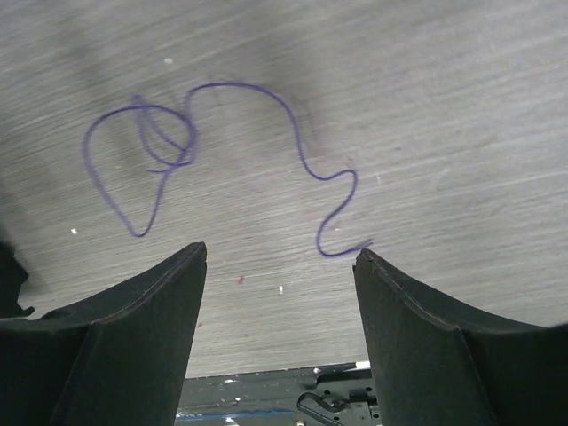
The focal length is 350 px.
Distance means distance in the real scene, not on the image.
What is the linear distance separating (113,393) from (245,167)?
0.193 m

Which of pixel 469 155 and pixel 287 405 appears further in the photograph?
pixel 287 405

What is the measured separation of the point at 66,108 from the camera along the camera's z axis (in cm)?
24.8

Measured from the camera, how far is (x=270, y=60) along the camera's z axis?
0.217 metres

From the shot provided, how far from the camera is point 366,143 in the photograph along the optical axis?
9.15 inches

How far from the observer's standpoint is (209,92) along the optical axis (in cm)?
23.1

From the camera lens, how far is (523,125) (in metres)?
0.215

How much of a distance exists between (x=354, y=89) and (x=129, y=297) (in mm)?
184

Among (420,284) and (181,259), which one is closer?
(420,284)

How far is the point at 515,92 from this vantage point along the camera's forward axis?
8.17 inches

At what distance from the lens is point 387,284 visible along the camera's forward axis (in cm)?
10.3

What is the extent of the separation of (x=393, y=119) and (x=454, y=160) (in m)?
0.050

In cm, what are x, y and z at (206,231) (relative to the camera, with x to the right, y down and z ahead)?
(-6.4, 1.5, 28.0)

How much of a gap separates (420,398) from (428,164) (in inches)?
7.23

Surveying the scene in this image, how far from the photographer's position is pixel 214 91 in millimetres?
230

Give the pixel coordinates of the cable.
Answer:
(251, 87)

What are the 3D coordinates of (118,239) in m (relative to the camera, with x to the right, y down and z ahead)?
(-0.142, 0.023, 0.295)
